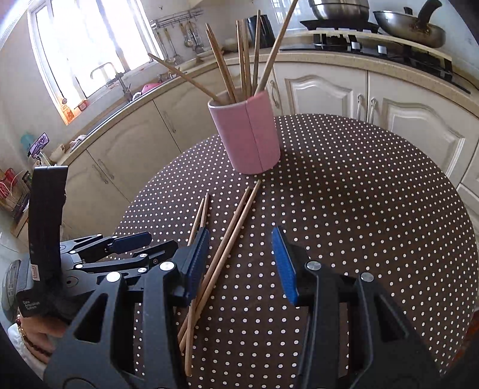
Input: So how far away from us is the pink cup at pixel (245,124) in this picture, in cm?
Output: 20.7
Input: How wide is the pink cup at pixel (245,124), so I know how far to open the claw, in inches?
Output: 2.9
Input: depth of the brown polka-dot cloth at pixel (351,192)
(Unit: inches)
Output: 7.6
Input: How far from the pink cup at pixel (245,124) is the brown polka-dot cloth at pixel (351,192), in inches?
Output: 6.0
